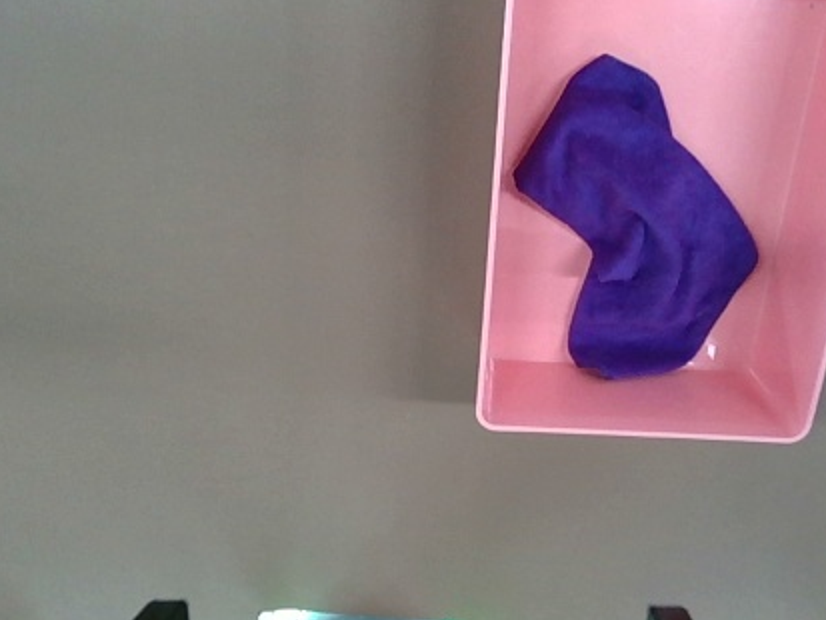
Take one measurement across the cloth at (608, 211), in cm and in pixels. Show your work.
True size ≈ 22.0 cm
Opposite edges: (548, 116), (697, 351)
Size in the image = sqrt((697 - 548)^2 + (351 - 116)^2) = 278 px
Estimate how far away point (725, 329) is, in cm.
62.4
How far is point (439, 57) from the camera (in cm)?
53.9
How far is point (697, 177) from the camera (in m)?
0.554
